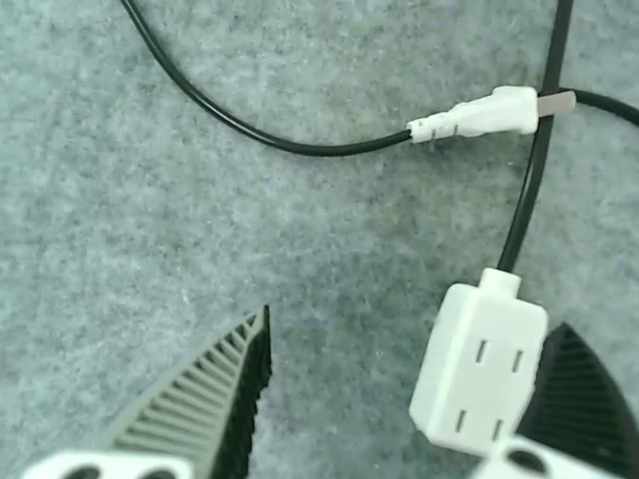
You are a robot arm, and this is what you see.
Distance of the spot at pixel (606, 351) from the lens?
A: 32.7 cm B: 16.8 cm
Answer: B
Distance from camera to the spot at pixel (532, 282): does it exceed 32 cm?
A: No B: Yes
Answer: A
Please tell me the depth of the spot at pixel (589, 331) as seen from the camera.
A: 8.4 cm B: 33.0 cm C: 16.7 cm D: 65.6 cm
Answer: C
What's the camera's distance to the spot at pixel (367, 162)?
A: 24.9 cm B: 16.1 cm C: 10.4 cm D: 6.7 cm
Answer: B
